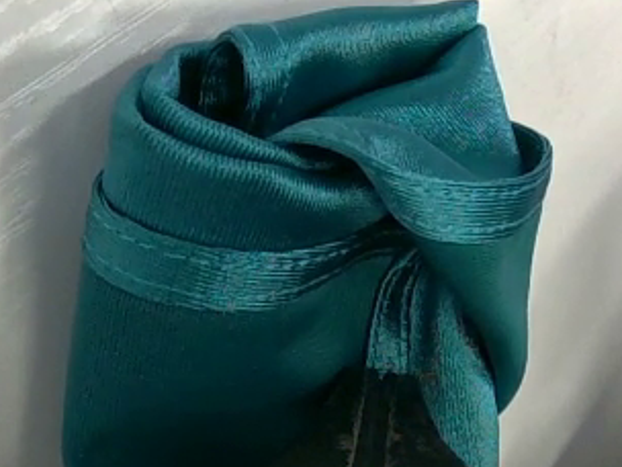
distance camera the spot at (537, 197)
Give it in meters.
Looks like 0.119 m.
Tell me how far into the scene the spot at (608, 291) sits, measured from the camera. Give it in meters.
I'd estimate 0.208 m.
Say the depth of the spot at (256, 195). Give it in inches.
4.2 in.
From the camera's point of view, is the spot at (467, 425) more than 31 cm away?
nope
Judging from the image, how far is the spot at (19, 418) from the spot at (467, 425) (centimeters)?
Close to 6.7 cm.
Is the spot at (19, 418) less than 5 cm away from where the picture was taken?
nope
